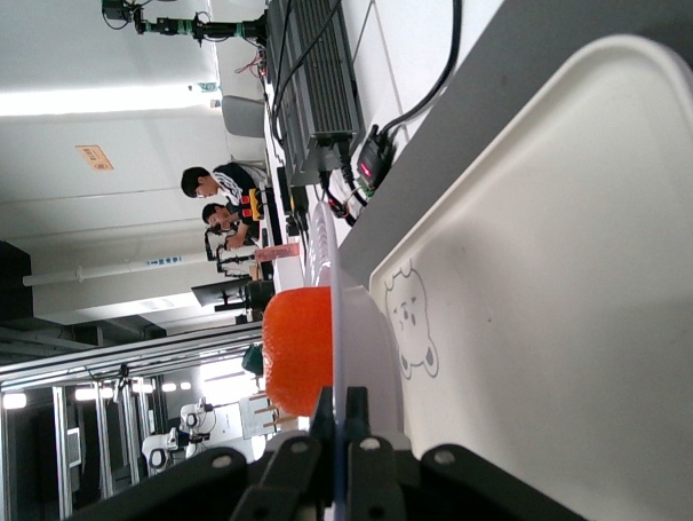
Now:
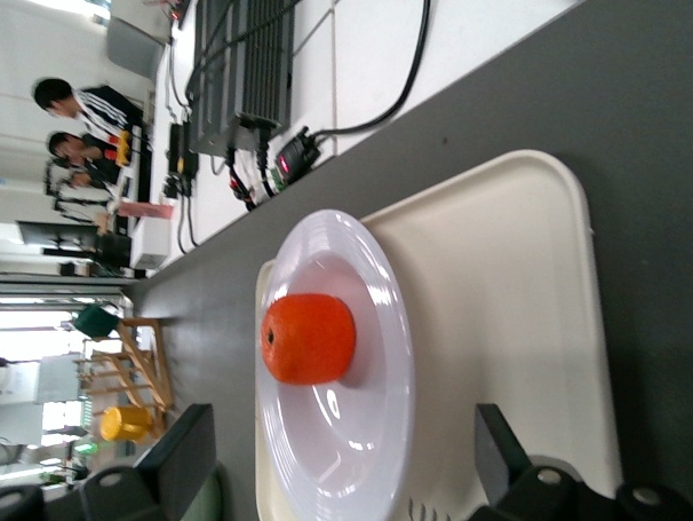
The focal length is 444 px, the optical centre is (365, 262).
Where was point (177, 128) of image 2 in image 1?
[283, 170]
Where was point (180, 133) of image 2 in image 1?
[285, 174]
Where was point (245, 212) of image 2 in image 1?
[349, 228]
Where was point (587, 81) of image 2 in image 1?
out of view
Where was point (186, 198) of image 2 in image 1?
[305, 232]
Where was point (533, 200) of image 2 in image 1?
[621, 105]
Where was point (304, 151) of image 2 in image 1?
[380, 150]
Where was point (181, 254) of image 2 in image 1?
hidden
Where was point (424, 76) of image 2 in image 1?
[469, 20]
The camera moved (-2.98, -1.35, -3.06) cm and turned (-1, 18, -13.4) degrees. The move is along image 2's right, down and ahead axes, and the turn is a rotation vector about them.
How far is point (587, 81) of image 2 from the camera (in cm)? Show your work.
Match in image 1: out of view, so can't triangulate
Depth ≈ 19.6 cm
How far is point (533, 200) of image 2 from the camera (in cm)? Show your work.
Match in image 1: (621, 105)
Lens distortion: small
Without the rotation = (621, 105) rotated by (1, -18, 13.4) degrees = (486, 157)
Shift in x = 486 − 533 = -47 px
Pixels from centre = 486 − 365 = 121 px
Depth = (focal length × move right − pixels from centre × move ahead) / shift = (444 × (-2.98) − 121 × (-3.06)) / (-47) = (-1323.12 − (-370.26)) / (-47) = -952.86 / (-47) = 20.3 cm
